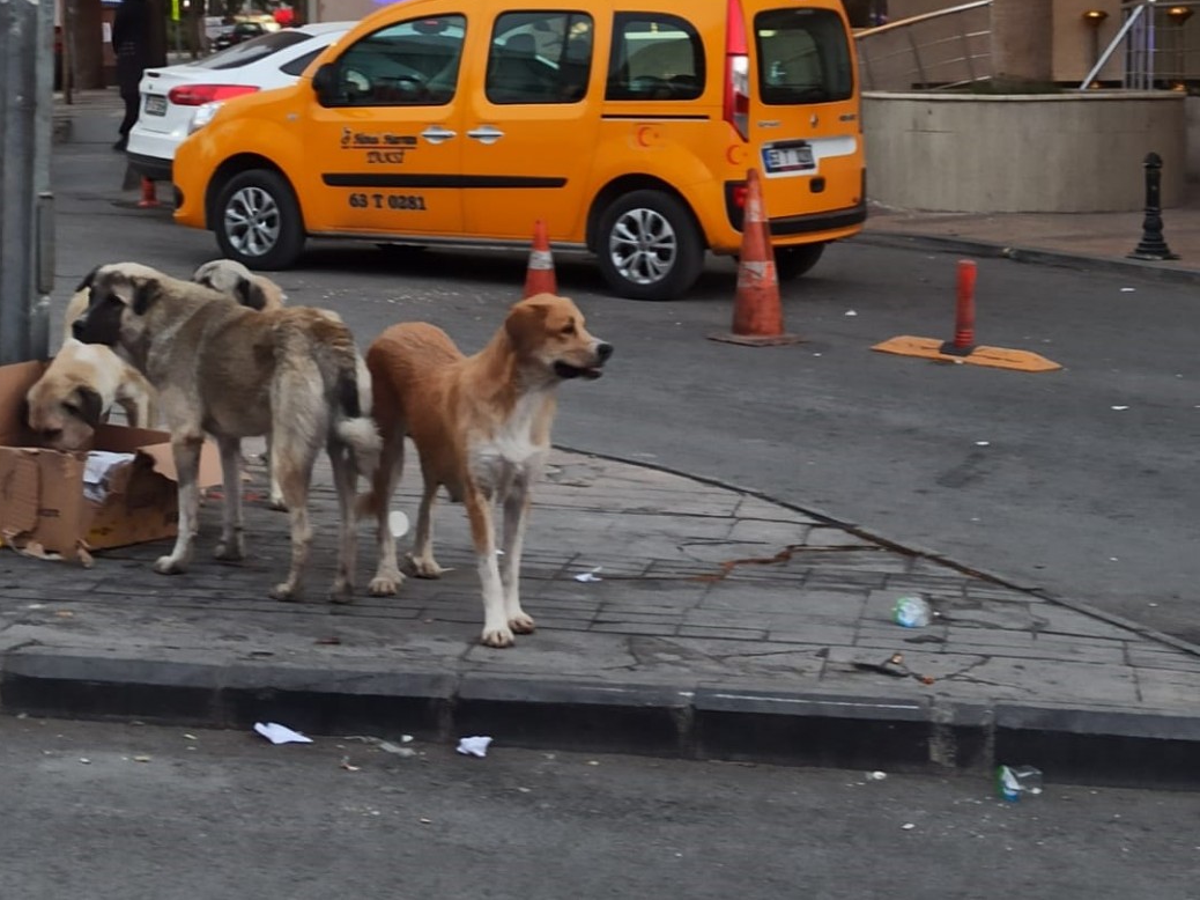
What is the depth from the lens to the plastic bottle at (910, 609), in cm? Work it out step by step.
Opposite edges: (892, 613), (933, 613)
Actual span parallel to the image plane: about 12.6 cm
Span in the image = 933 - 892 = 41 px
Focal length: about 2060 px
Distance from the camera = focal length * actual span / span in the image = 2060 * 12.6 / 41 = 633.1 cm
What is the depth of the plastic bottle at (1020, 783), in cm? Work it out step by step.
Opposite edges: (998, 783), (1042, 783)
Actual span parallel to the image plane: about 11.7 cm
Span in the image = 1042 - 998 = 44 px
Distance from the camera = focal length * actual span / span in the image = 2060 * 11.7 / 44 = 547.8 cm
